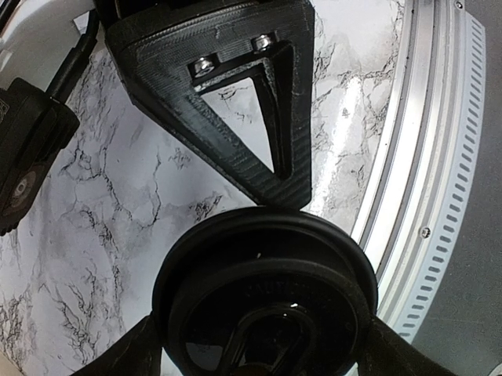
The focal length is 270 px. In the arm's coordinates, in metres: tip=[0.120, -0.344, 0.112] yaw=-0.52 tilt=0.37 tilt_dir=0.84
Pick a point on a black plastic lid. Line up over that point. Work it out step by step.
Black plastic lid: at (267, 266)
Where the gripper would land: (258, 330)
Error right in the picture ≈ 0.001 m
Error up in the picture ≈ 0.034 m
Picture right, in the arm's axes = (cos(yaw), sin(yaw)) = (cos(-0.52), sin(-0.52)) = (0.868, -0.497)
Picture up, in the arm's axes = (-sin(yaw), cos(yaw)) = (0.497, 0.868)
Move = error right * picture right + error up * picture up = 0.001 * (0.868, -0.497) + 0.034 * (0.497, 0.868) = (0.018, 0.029) m
New position = tip + move = (0.120, -0.344) + (0.018, 0.029) = (0.138, -0.315) m
Distance to move = sqrt(0.018^2 + 0.029^2) = 0.034 m
Already lined up (within 0.02 m)? 0.034 >= 0.02, so no
